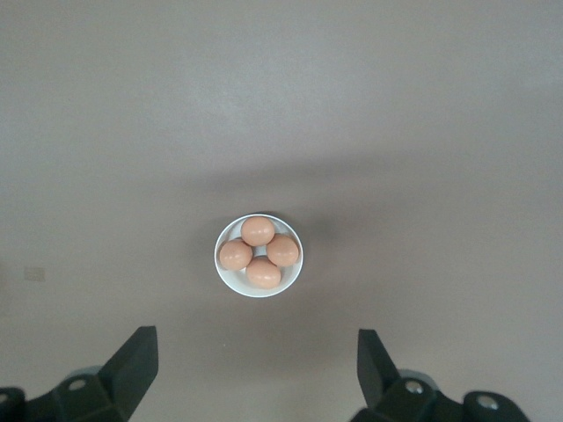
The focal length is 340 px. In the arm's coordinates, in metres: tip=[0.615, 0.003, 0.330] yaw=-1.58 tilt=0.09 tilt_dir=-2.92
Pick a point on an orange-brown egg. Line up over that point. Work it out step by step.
Orange-brown egg: pixel (262, 272)
Where the gripper would land: (268, 207)
Gap right in the picture ≈ -0.009 m
Gap up in the picture ≈ -0.080 m
Picture right, in the arm's axes = (cos(yaw), sin(yaw)) = (cos(-1.58), sin(-1.58)) = (-0.009, -1.000)
Picture up, in the arm's axes = (-sin(yaw), cos(yaw)) = (1.000, -0.009)
Move = gap right × picture right + gap up × picture up = -0.009 × (-0.009, -1.000) + (-0.080) × (1.000, -0.009) = (-0.080, 0.010) m
Goal = tip + move = (0.615, 0.003) + (-0.080, 0.010) = (0.535, 0.013) m
Length of the move = √((-0.080)² + 0.010²) = 0.081 m
Lined up before the move (within 0.02 m)? 0.081 ≥ 0.02, so no
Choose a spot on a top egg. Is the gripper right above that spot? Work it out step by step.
Top egg: pixel (257, 230)
Where the gripper would land: (268, 207)
Gap right in the picture ≈ -0.015 m
Gap up in the picture ≈ -0.023 m
Picture right, in the arm's axes = (cos(yaw), sin(yaw)) = (cos(-1.58), sin(-1.58)) = (-0.009, -1.000)
Picture up, in the arm's axes = (-sin(yaw), cos(yaw)) = (1.000, -0.009)
Move = gap right × picture right + gap up × picture up = -0.015 × (-0.009, -1.000) + (-0.023) × (1.000, -0.009) = (-0.023, 0.015) m
Goal = tip + move = (0.615, 0.003) + (-0.023, 0.015) = (0.592, 0.018) m
Length of the move = √((-0.023)² + 0.015²) = 0.027 m
Lined up (within 0.02 m)? 0.027 ≥ 0.02, so no
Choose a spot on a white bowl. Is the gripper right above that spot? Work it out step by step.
White bowl: pixel (235, 279)
Where the gripper would land: (268, 207)
Gap right in the picture ≈ -0.048 m
Gap up in the picture ≈ -0.094 m
Picture right, in the arm's axes = (cos(yaw), sin(yaw)) = (cos(-1.58), sin(-1.58)) = (-0.009, -1.000)
Picture up, in the arm's axes = (-sin(yaw), cos(yaw)) = (1.000, -0.009)
Move = gap right × picture right + gap up × picture up = -0.048 × (-0.009, -1.000) + (-0.094) × (1.000, -0.009) = (-0.094, 0.049) m
Goal = tip + move = (0.615, 0.003) + (-0.094, 0.049) = (0.521, 0.052) m
Length of the move = √((-0.094)² + 0.049²) = 0.106 m
Lined up (within 0.02 m)? 0.106 ≥ 0.02, so no
